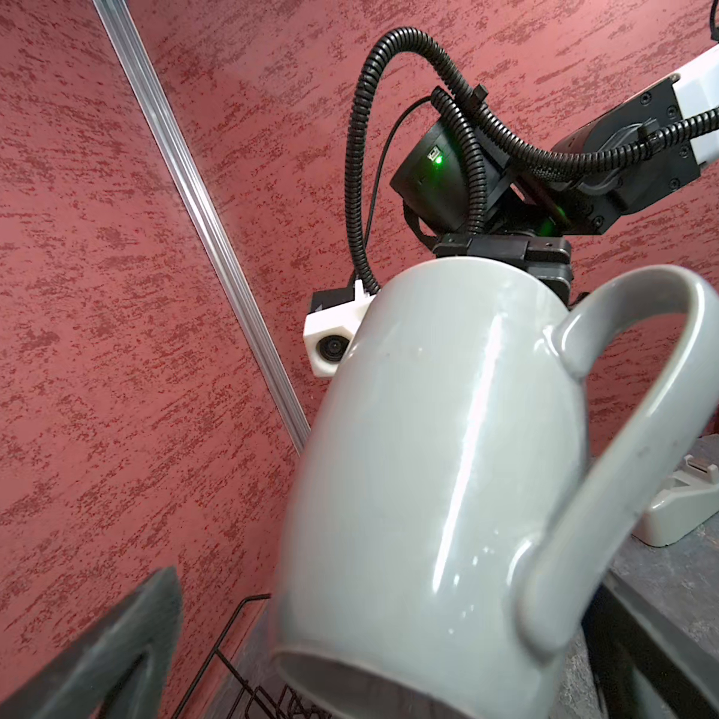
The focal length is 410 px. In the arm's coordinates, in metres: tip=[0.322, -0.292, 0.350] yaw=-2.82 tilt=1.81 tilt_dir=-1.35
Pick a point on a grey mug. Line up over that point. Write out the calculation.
Grey mug: at (429, 466)
Spot straight below the gripper: (374, 591)
Offset right in the picture ≈ 0.023 m
Offset up in the picture ≈ -0.008 m (as if seen from straight overhead; perspective puts the point's pixel above the landing spot)
Picture right, in the arm's axes = (cos(yaw), sin(yaw)) = (cos(-2.82), sin(-2.82)) = (-0.949, -0.316)
Picture up, in the arm's axes = (-sin(yaw), cos(yaw)) = (0.316, -0.949)
Move = offset right · picture right + offset up · picture up = 0.023 · (-0.949, -0.316) + (-0.008) · (0.316, -0.949) = (-0.024, 0.000) m
Target = tip + move = (0.322, -0.292) + (-0.024, 0.000) = (0.298, -0.292) m
Length of the move = √((-0.024)² + 0.000²) = 0.024 m
Lined up before the move (within 0.02 m)? 0.024 ≥ 0.02, so no
